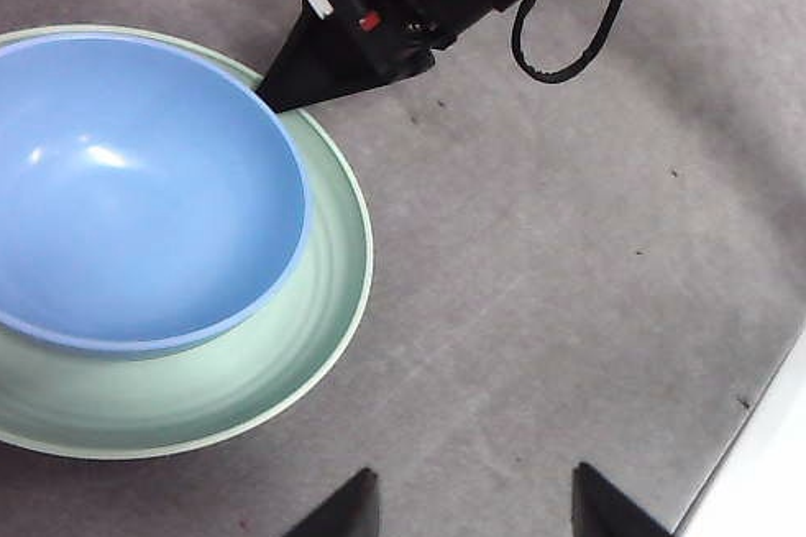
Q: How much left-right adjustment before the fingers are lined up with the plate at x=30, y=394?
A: left 16.3 centimetres
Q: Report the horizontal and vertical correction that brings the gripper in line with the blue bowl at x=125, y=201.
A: left 15.3 centimetres, up 0.2 centimetres
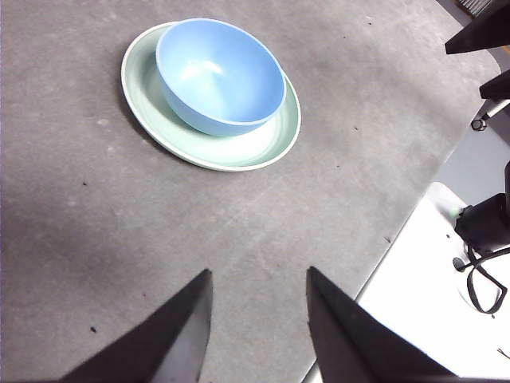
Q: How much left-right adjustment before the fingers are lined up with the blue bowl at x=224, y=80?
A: left 4.4 centimetres
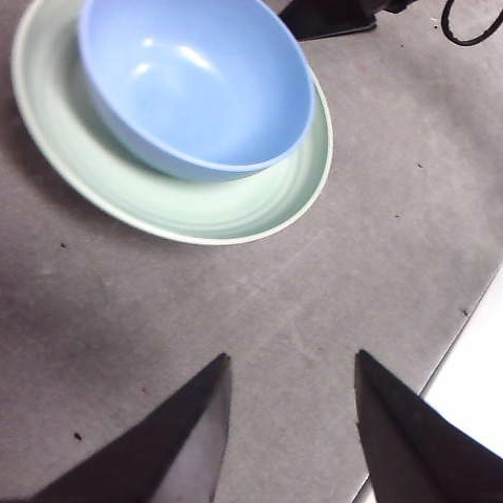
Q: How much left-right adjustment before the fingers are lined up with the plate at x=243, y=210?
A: left 4.1 centimetres
